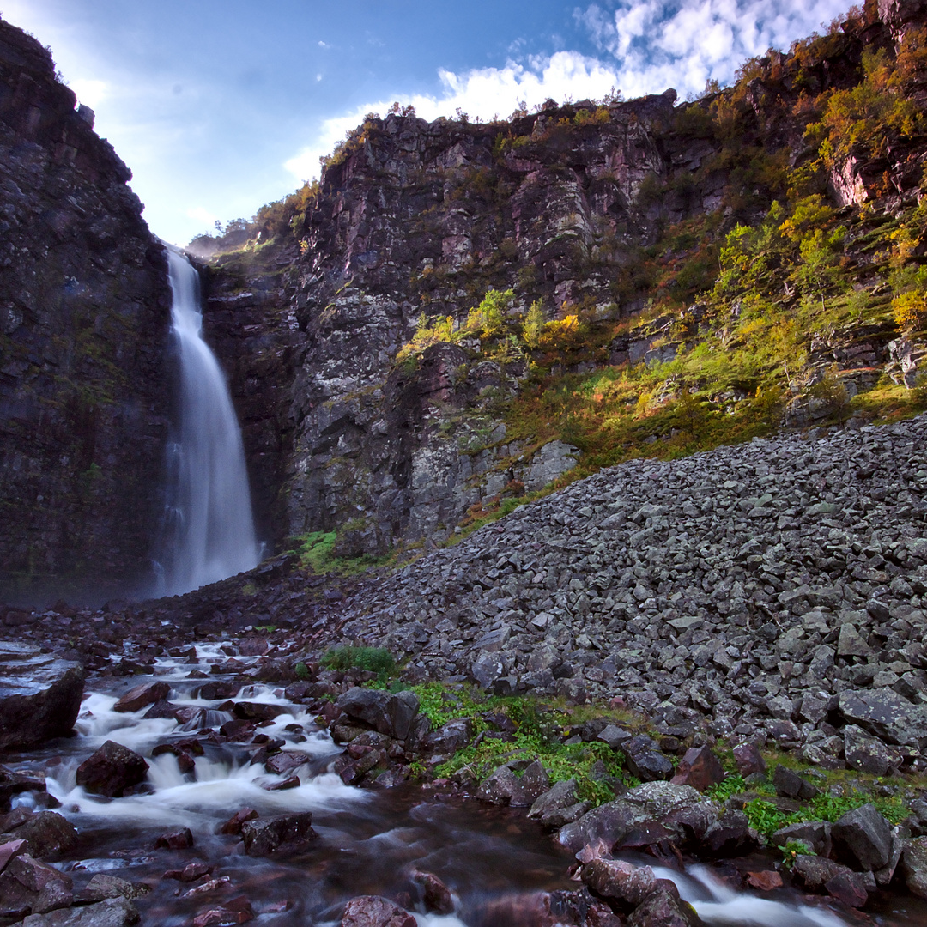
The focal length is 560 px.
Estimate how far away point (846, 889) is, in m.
4.598
